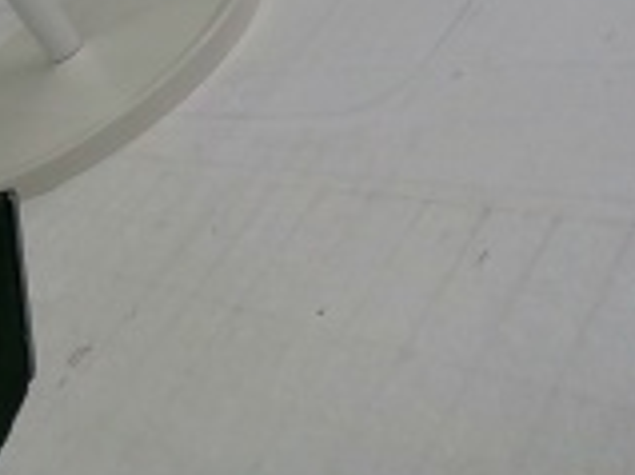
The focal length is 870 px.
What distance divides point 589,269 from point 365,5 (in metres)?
0.177

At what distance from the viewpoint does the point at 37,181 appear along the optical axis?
0.354 meters

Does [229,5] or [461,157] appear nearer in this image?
[461,157]

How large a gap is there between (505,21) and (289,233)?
10.4 centimetres

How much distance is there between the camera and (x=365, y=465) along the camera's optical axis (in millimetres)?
193

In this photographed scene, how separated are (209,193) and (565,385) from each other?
0.499 ft

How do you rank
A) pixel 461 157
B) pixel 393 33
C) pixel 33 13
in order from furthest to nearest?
pixel 33 13
pixel 393 33
pixel 461 157

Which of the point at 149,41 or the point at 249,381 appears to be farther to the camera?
the point at 149,41

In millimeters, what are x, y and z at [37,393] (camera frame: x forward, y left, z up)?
(263, 86, -48)

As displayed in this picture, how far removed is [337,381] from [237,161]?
115 mm

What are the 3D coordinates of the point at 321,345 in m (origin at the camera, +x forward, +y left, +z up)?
(0.225, -0.001, -0.028)

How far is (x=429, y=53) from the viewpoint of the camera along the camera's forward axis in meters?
0.300

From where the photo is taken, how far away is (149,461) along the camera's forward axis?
0.223 metres

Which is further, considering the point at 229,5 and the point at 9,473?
the point at 229,5

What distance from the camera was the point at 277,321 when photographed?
0.238 metres

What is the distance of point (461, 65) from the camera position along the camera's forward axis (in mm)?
286

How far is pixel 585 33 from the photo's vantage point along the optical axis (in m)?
0.268

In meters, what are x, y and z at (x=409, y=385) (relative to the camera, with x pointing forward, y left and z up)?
(0.204, -0.021, -0.034)

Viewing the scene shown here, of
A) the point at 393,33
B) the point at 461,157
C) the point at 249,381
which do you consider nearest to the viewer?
the point at 249,381

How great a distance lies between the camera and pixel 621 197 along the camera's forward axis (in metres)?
0.216

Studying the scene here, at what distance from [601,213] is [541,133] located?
3.8cm

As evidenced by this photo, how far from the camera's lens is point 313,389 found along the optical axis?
21.5 centimetres

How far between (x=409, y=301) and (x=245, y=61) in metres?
0.172
